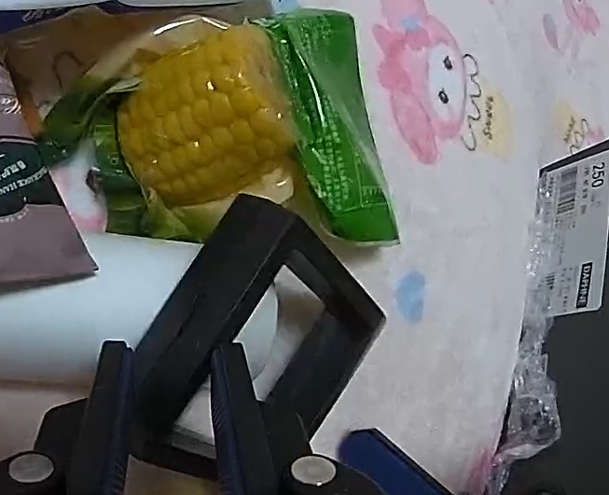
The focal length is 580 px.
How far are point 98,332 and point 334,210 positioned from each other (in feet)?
0.27

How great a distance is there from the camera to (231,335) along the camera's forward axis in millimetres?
130

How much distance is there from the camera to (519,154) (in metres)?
0.29

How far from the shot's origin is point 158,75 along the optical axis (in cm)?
15.9

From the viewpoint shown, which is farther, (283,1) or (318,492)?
(283,1)

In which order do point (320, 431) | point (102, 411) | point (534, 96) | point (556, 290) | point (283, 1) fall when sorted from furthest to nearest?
point (534, 96) > point (556, 290) > point (283, 1) > point (320, 431) > point (102, 411)

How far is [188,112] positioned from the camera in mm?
155

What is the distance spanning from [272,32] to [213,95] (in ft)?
0.13

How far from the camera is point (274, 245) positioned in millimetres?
135

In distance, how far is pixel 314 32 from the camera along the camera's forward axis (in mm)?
195

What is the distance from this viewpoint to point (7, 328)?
116mm

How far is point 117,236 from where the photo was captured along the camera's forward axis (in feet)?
0.47

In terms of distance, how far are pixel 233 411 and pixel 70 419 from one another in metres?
0.03

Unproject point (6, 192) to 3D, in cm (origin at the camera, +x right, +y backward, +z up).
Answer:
(-6.3, -11.1, 1.2)

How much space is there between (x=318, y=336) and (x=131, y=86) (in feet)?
0.31

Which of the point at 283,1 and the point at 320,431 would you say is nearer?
the point at 320,431

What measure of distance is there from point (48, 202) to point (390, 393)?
0.468 feet

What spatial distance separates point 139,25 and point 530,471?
0.24 meters

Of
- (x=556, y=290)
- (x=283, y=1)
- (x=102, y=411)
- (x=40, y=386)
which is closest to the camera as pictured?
(x=102, y=411)

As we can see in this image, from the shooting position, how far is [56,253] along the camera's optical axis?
11.7 cm

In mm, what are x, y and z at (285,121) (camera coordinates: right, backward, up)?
(-5, -164, 36)

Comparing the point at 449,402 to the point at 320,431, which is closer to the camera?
the point at 320,431

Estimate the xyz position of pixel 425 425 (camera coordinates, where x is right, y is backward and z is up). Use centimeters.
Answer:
(5.0, -21.7, -7.0)
